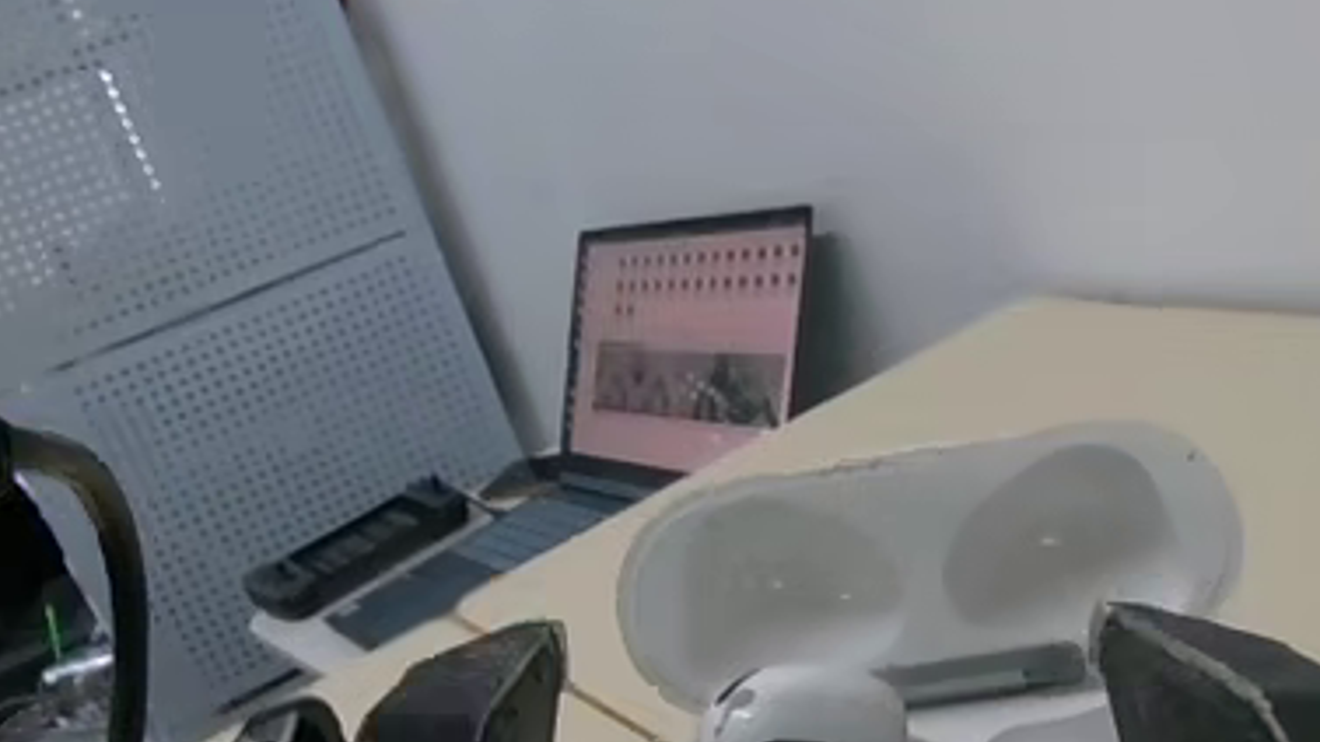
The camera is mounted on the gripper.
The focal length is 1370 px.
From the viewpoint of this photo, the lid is 12.0 centimeters away.
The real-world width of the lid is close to 1.9 centimeters.
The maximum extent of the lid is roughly 5.3 centimeters.
